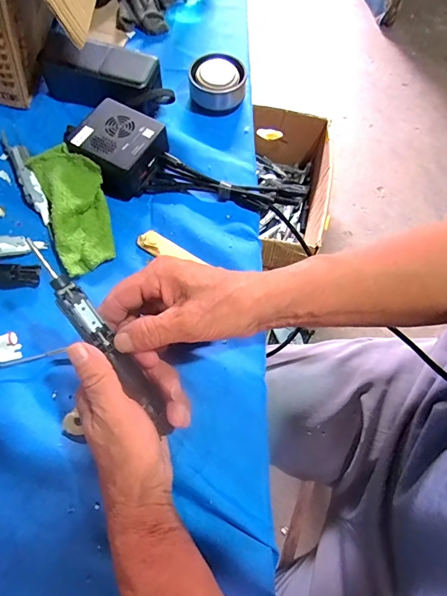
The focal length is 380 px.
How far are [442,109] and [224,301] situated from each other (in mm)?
1419

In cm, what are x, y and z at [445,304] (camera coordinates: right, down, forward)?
(18.7, 0.5, 32.4)

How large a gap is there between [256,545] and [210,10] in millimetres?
637

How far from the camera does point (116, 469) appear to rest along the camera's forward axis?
0.248 metres

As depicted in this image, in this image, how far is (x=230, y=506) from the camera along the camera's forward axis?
301 mm

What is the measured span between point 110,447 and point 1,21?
398mm

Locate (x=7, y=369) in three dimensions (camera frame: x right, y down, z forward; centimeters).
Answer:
(-18.8, 6.2, 33.6)

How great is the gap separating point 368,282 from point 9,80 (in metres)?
0.427

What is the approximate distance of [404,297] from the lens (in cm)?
31.3

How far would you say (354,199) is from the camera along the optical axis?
119.0cm

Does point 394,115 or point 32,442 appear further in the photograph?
point 394,115

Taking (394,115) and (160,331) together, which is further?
(394,115)

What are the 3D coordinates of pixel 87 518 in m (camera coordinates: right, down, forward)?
(-0.105, 0.170, 0.297)

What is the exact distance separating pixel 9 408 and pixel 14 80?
34.5 cm

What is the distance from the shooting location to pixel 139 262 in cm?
38.6

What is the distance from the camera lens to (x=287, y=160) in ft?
3.893

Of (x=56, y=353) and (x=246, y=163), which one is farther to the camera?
(x=246, y=163)

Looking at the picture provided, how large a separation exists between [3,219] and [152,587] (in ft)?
1.170

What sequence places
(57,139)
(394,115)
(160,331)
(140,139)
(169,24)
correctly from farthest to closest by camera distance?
(394,115) > (169,24) > (57,139) > (140,139) > (160,331)

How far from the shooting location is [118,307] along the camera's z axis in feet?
0.944

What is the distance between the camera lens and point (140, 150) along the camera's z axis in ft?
1.266

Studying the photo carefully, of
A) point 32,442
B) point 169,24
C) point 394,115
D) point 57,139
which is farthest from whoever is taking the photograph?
point 394,115

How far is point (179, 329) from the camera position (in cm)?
26.3
